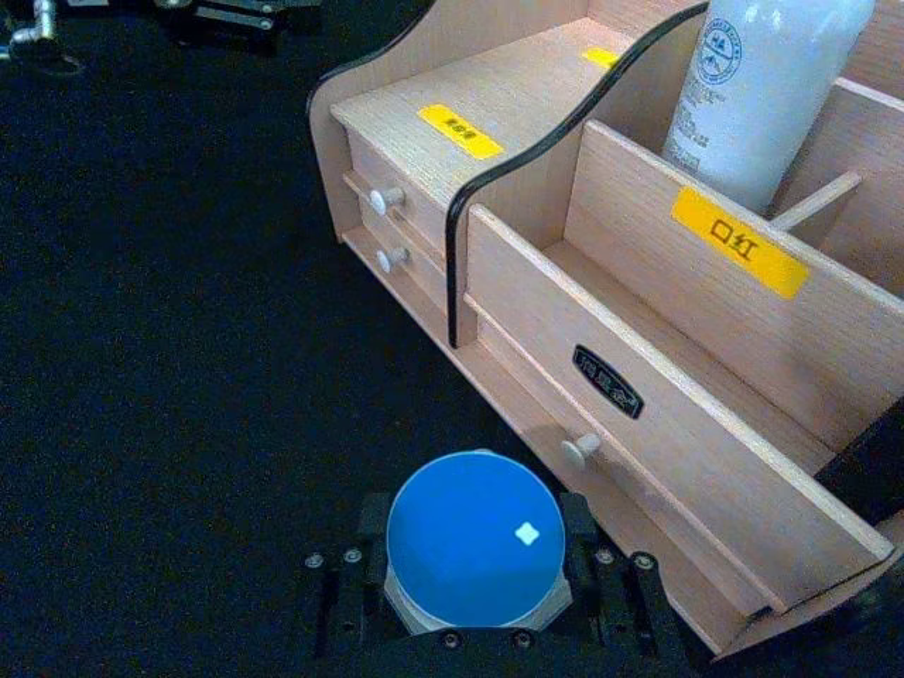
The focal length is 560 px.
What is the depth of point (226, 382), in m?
0.265
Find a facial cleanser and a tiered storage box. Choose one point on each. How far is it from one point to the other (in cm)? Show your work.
Facial cleanser: pixel (763, 85), depth ≈ 16.8 cm
Tiered storage box: pixel (678, 410), depth ≈ 16.1 cm
Gap in the image plane ≈ 10.3 cm
Depth gap = 16.8 - 16.1 = 0.7 cm
Distance = √(gap in the image plane² + depth gap²) = √(10.3² + 0.7²) = 10.3 cm
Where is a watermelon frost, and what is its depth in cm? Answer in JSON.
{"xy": [473, 540], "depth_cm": 15.1}
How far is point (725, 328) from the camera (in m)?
0.204
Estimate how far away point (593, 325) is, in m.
0.177
